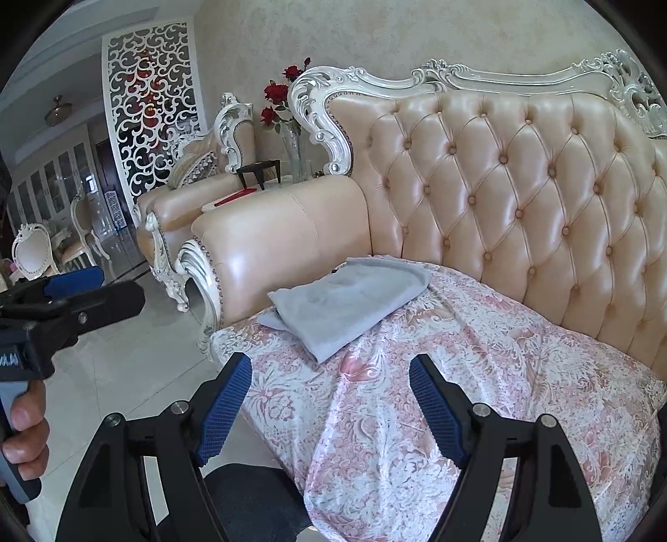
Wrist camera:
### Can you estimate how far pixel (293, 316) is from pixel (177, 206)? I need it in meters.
They're about 1.051 metres apart.

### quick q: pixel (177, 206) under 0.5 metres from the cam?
No.

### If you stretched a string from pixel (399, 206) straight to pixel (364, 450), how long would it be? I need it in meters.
Looks like 0.637 metres.

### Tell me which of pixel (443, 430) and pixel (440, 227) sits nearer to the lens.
The closer one is pixel (443, 430).

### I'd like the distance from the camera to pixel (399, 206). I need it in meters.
I'd estimate 0.707 metres.

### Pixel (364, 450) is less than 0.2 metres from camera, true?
No.

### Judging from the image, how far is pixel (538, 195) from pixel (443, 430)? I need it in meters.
~0.620 metres

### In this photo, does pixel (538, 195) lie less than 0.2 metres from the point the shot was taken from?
No.

